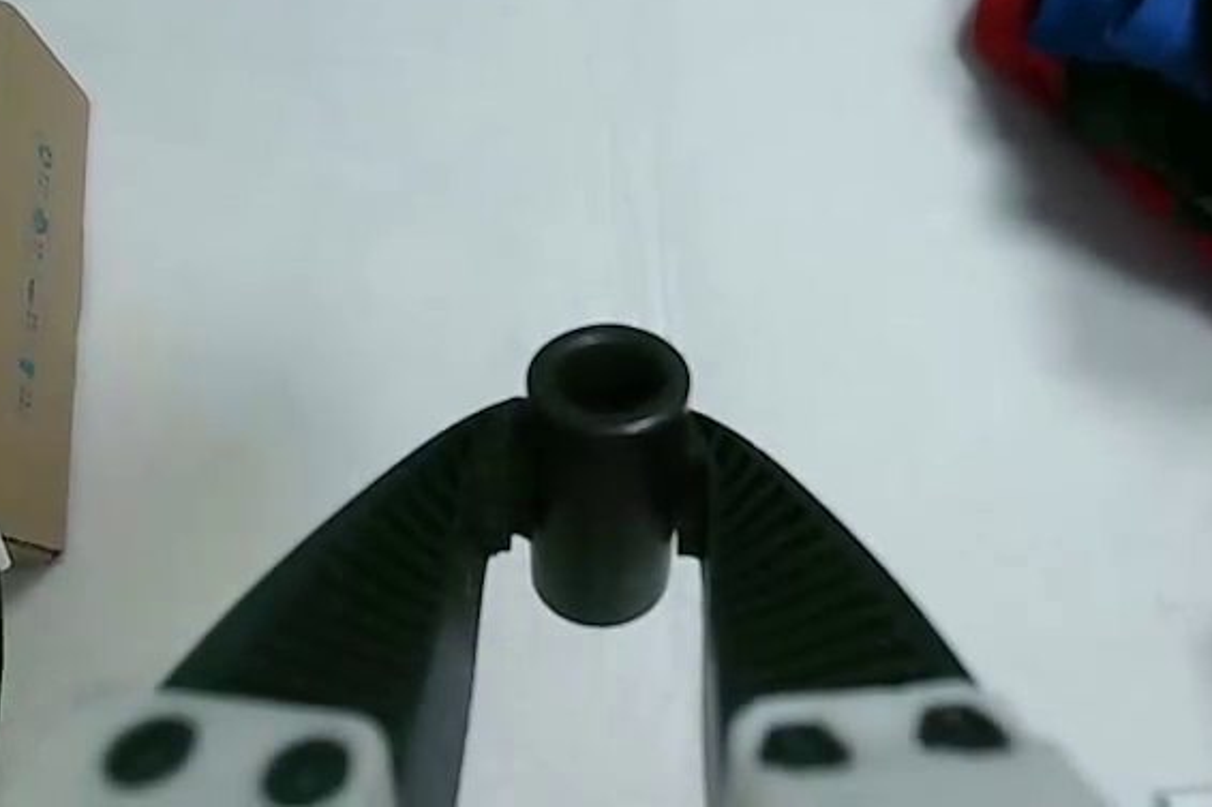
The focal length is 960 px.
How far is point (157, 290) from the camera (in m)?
0.302
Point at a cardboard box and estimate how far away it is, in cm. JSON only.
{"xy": [9, 112], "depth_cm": 27.3}
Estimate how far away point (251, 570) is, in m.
0.269
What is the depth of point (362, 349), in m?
0.296
